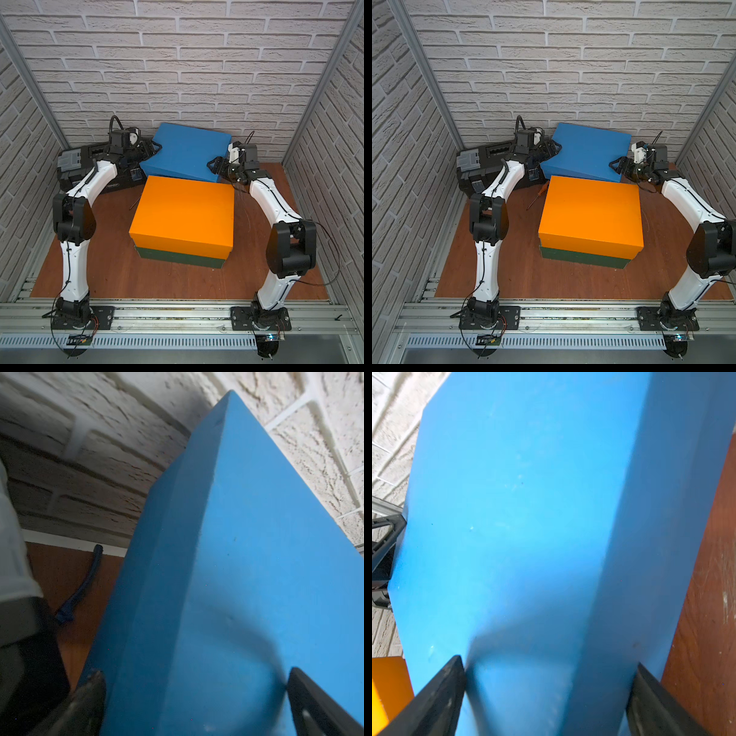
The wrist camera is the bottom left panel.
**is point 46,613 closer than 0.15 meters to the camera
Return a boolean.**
true

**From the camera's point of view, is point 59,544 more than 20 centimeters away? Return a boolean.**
true

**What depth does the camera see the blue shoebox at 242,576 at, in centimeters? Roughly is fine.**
That's 9 centimeters.

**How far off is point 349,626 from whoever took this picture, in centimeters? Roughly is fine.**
Roughly 15 centimeters from the viewpoint.

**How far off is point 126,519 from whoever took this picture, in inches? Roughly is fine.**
Point 126,519 sits about 12 inches away.

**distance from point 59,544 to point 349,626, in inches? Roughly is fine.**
It's about 13 inches.

